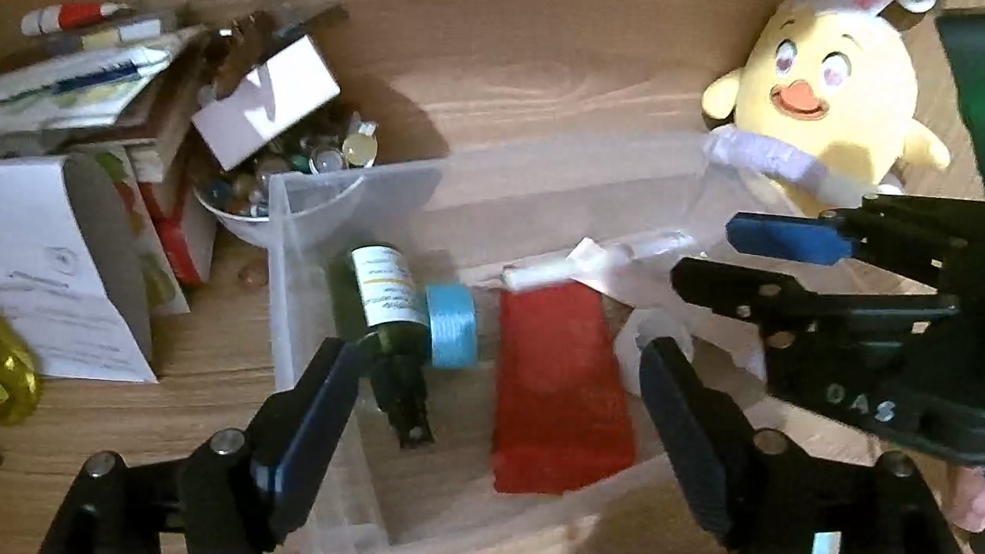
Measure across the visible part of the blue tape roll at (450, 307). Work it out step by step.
Physical size ≈ 3.6 cm
Edges: (448, 285), (455, 368)
Size in pixels = sqrt((455 - 448)^2 + (368 - 285)^2) = 83 px
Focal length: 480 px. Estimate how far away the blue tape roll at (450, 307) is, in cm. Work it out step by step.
Distance from the camera = focal length * physical size / size in pixels = 480 * 3.6 / 83 = 20.8 cm
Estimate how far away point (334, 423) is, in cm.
9.2
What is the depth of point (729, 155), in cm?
32.1
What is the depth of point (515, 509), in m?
0.17
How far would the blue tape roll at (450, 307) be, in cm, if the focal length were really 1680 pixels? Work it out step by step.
Distance from the camera = focal length * physical size / size in pixels = 1680 * 3.6 / 83 = 72.9 cm
